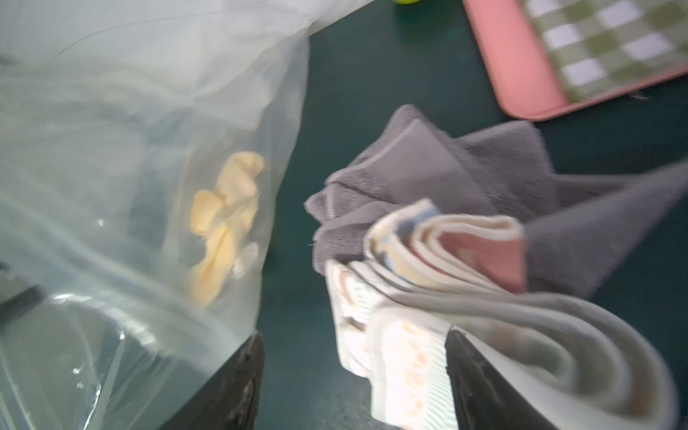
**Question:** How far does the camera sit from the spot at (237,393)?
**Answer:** Its depth is about 6.9 centimetres.

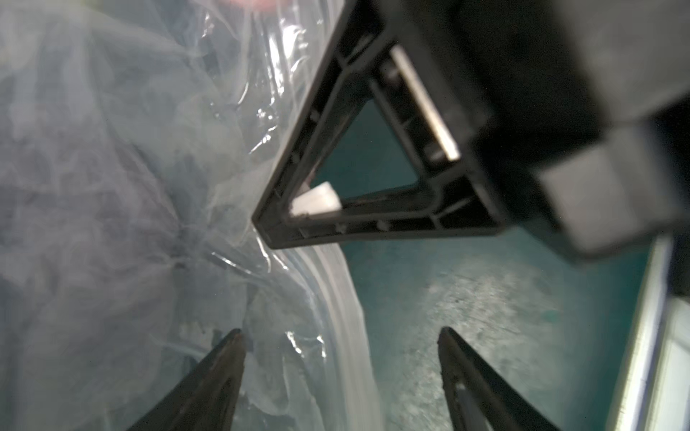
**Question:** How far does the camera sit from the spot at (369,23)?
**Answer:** Its depth is about 6.0 centimetres.

